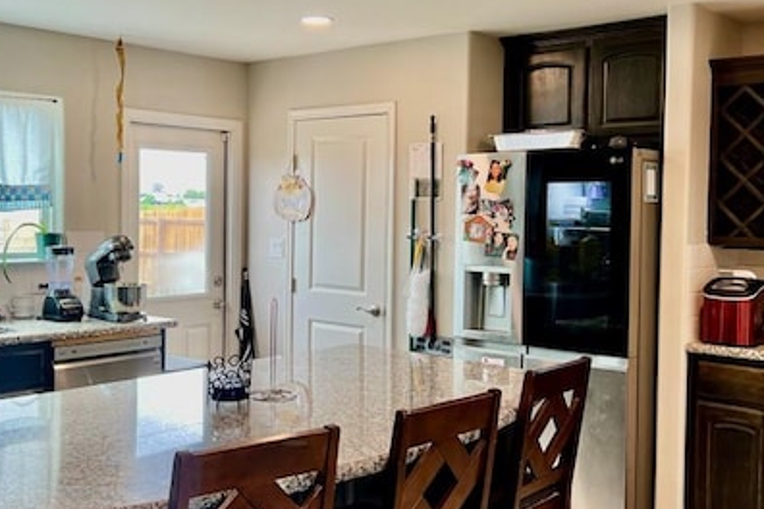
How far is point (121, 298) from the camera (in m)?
4.562
